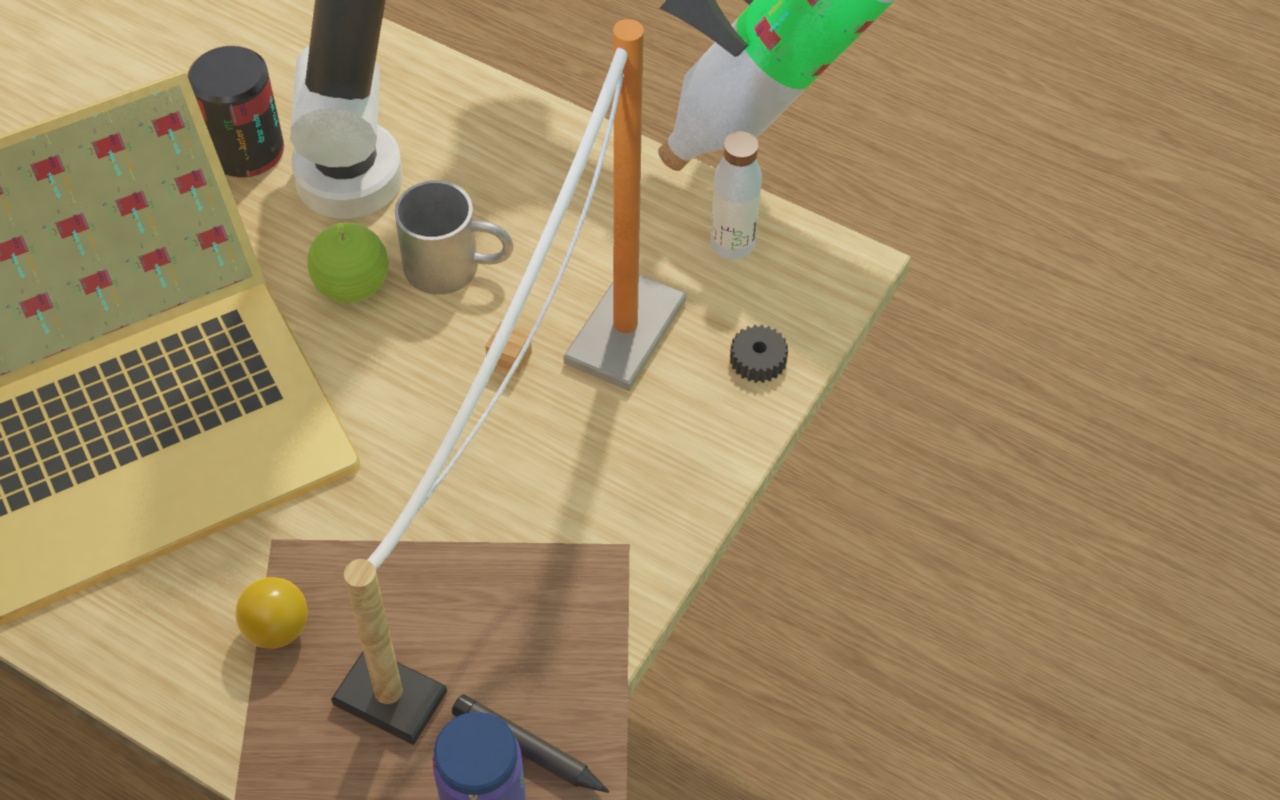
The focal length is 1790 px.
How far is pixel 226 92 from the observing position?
1637 millimetres

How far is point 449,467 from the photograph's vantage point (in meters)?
1.329

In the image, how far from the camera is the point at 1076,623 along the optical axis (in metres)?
2.147

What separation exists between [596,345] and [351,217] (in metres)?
0.281

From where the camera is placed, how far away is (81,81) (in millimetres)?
1793

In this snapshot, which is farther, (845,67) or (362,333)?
(845,67)

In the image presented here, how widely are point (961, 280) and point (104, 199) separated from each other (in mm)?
1266

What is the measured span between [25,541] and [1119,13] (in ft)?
6.251

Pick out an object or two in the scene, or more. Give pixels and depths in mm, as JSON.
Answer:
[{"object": "bottle", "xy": [762, 70], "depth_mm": 1562}, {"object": "mug", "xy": [448, 252], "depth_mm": 1601}]

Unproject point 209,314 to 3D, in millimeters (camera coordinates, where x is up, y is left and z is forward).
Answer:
(77, 389, 1616)

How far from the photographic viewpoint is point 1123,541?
7.258 feet

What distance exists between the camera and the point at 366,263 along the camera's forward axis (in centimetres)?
159.5

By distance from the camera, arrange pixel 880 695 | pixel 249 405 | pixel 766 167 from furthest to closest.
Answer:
pixel 766 167 → pixel 880 695 → pixel 249 405

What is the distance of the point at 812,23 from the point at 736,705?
878mm

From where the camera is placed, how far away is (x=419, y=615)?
4.790 ft

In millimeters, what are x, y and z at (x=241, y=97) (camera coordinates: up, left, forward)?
(277, 365, 1637)

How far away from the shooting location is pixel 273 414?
1.556 m

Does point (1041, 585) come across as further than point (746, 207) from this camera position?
Yes
